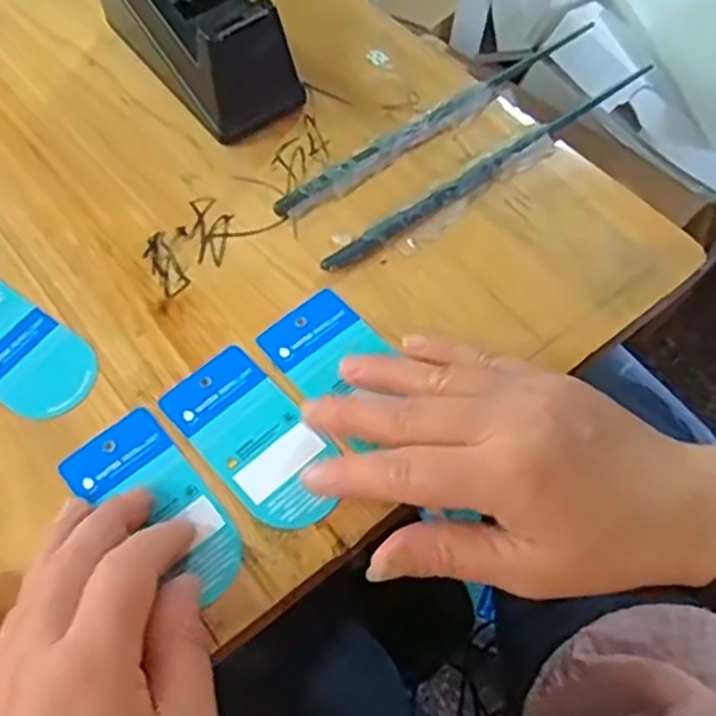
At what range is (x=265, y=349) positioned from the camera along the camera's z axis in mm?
360

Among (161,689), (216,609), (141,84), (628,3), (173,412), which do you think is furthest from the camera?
(628,3)

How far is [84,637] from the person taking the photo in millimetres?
244

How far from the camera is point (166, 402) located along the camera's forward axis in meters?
0.349

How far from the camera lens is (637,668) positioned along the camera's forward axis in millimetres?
446

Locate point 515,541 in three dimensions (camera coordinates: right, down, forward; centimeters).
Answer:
(6.1, 7.1, 29.1)

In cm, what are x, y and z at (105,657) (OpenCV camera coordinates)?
(-8.2, 9.7, 24.3)

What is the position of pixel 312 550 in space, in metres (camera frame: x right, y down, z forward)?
(-0.019, 0.080, 0.313)

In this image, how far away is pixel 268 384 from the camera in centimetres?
35.1

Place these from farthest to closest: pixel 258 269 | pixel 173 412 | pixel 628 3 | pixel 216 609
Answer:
pixel 628 3 > pixel 258 269 > pixel 173 412 > pixel 216 609

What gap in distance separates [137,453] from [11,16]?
0.352 m

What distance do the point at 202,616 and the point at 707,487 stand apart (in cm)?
20.2

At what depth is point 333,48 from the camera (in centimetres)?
47.3

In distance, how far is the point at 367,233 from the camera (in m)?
0.387

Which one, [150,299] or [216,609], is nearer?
[216,609]

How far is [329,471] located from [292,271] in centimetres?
12.1

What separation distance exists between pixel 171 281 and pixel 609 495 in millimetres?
234

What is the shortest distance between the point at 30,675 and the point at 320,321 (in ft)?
0.638

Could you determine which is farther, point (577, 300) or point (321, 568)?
point (577, 300)

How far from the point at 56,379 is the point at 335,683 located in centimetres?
29.9

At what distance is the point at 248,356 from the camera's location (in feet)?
1.179

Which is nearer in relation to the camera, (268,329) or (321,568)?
(321,568)

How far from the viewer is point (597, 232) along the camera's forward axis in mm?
387
